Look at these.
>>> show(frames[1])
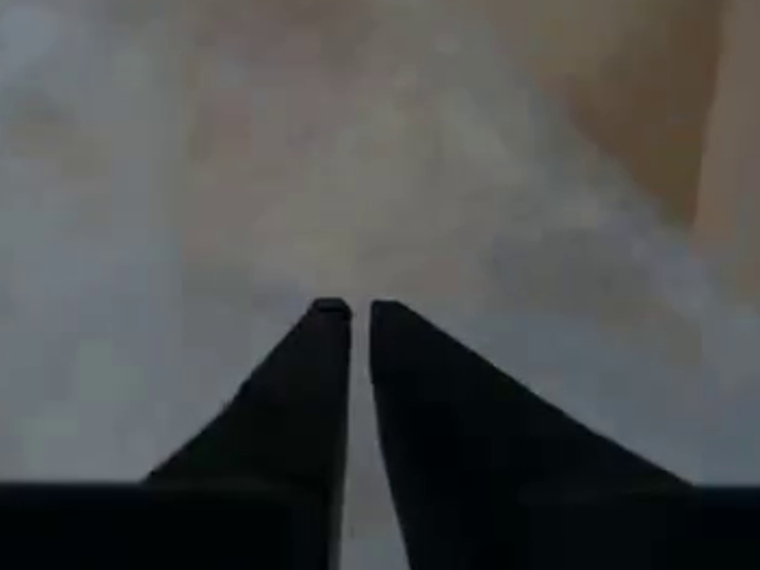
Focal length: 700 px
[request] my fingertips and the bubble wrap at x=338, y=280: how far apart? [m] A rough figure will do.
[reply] 0.05 metres.
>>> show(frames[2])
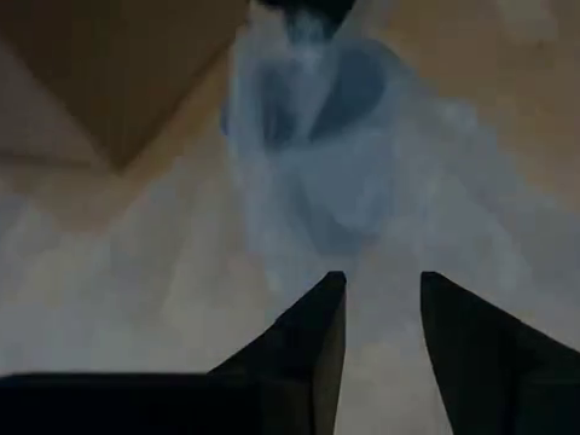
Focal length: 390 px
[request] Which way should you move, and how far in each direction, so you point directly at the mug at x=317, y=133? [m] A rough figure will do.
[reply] Left 0.03 metres, up 0.01 metres.
